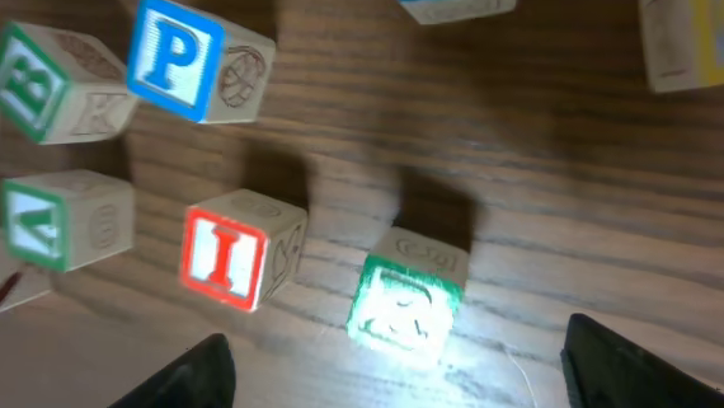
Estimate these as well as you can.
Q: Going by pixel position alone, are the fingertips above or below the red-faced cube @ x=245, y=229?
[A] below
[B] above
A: [A]
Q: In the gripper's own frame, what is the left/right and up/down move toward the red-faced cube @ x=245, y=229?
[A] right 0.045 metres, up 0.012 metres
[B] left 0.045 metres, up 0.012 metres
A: [B]
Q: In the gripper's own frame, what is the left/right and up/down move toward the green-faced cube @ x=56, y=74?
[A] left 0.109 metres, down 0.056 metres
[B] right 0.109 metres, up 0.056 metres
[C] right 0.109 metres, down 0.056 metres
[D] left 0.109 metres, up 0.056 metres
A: [D]
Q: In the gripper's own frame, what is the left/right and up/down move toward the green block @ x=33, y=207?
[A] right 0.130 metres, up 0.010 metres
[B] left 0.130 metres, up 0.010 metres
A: [B]
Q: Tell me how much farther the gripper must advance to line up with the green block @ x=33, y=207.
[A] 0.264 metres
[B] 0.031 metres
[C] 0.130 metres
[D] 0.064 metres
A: [D]
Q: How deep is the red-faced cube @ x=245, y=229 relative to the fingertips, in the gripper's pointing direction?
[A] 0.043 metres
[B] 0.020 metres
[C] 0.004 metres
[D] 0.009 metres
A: [A]
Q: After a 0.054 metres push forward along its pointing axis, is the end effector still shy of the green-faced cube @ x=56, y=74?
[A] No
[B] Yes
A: [B]
